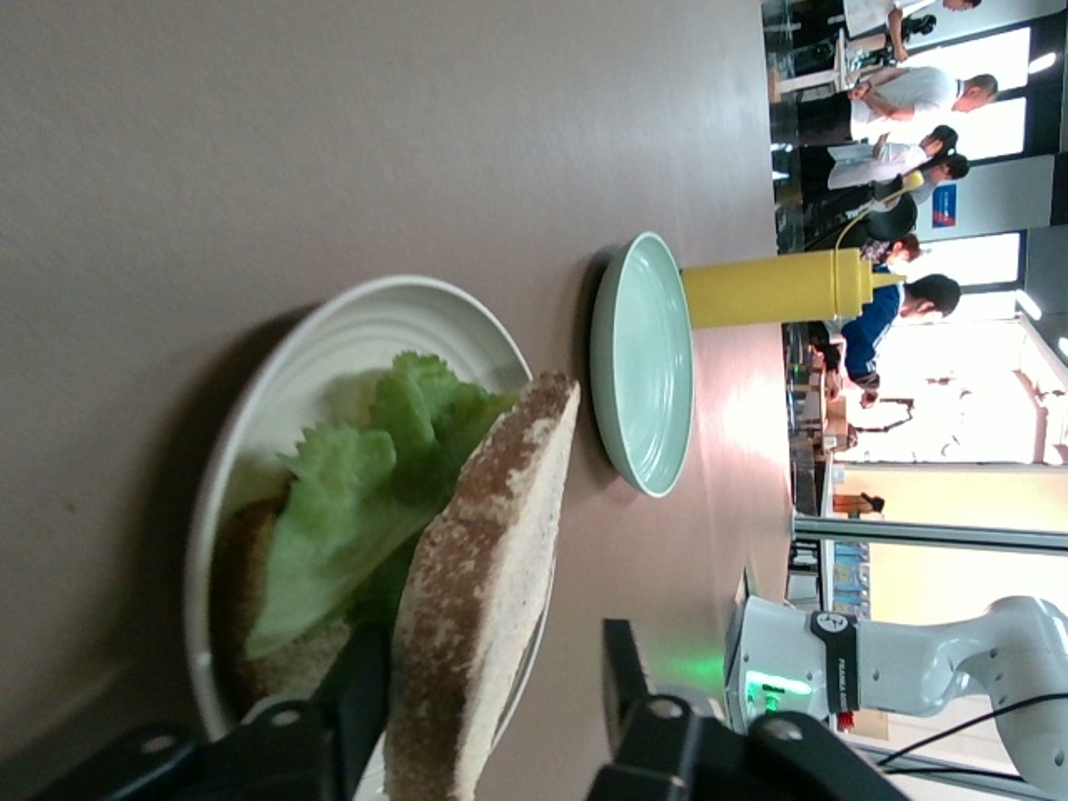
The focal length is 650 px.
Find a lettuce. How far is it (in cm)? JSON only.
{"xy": [369, 488], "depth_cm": 19.2}
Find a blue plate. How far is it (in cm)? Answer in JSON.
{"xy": [639, 337], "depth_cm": 52.9}
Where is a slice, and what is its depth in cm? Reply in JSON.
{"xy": [476, 591], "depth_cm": 14.4}
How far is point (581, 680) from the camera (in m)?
0.42
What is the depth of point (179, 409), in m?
0.18
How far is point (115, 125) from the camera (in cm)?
16.9
